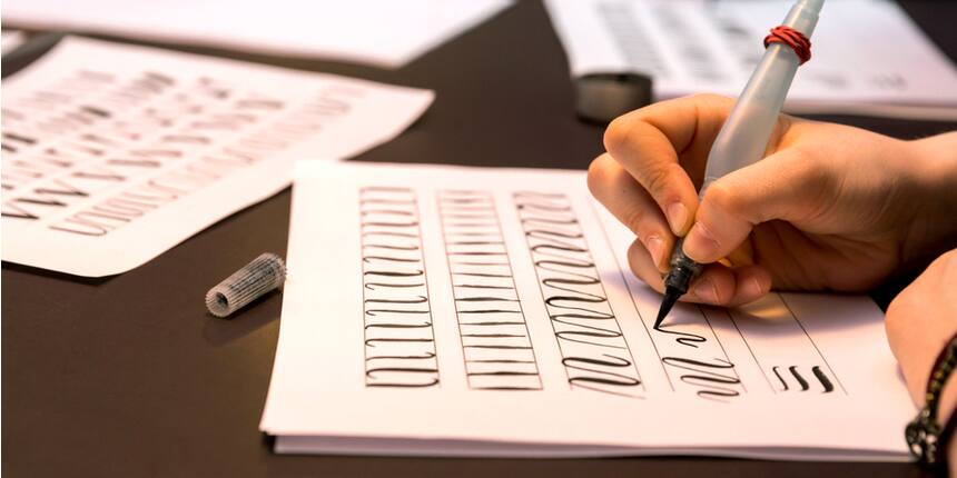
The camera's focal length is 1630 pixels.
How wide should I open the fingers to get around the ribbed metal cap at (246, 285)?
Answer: ~1.1 centimeters
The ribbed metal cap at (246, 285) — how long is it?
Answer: ~2.9 centimeters
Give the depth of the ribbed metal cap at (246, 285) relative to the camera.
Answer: ~53.8 centimeters
